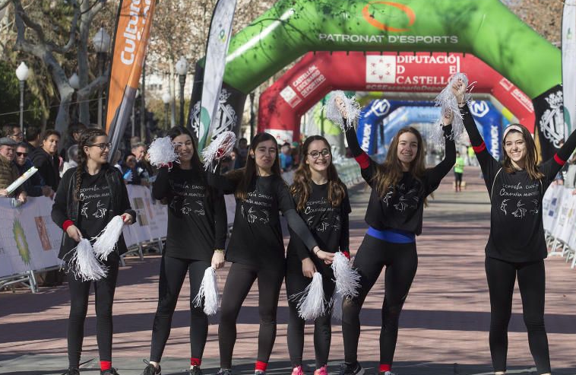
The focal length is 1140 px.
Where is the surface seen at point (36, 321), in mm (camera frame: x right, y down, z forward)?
(-2490, 1322, 11400)

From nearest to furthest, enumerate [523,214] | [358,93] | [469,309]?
1. [523,214]
2. [469,309]
3. [358,93]

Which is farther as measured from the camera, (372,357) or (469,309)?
(469,309)

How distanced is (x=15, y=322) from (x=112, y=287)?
3718 millimetres

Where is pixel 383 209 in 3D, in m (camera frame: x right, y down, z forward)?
(0.65, 0.15, 7.73)

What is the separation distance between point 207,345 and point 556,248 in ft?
42.8

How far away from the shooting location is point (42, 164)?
572 inches

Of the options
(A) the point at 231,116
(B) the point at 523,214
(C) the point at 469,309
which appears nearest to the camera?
(B) the point at 523,214

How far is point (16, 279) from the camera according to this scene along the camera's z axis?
1393 centimetres

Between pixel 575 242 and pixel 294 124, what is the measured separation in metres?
17.2

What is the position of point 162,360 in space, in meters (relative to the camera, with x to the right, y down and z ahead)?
(-0.97, 1.34, 8.92)

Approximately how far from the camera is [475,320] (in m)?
11.6

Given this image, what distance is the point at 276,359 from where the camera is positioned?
9.08 m

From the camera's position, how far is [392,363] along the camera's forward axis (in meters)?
8.40

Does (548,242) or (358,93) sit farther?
(358,93)

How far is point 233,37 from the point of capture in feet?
93.4

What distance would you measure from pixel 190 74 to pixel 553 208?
52635 mm

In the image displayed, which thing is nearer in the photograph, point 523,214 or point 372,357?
point 523,214

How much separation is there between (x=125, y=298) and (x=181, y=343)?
3.68 meters

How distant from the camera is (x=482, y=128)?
57333mm

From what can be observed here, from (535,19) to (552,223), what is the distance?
25816 millimetres

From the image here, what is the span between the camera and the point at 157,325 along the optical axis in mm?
8033

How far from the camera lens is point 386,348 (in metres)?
7.84
